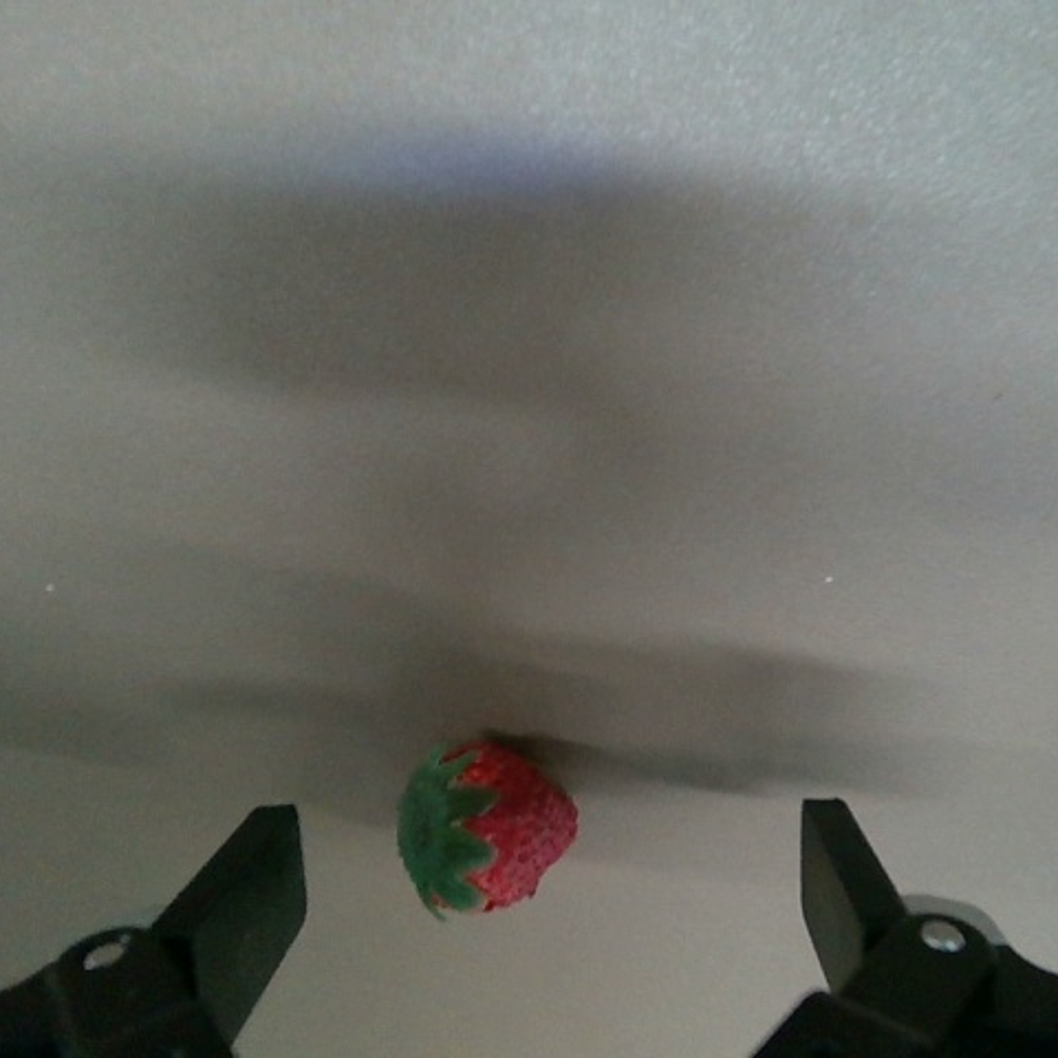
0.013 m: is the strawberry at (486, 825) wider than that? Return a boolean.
True

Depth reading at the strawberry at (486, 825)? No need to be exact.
The camera is 0.15 m from the strawberry at (486, 825).

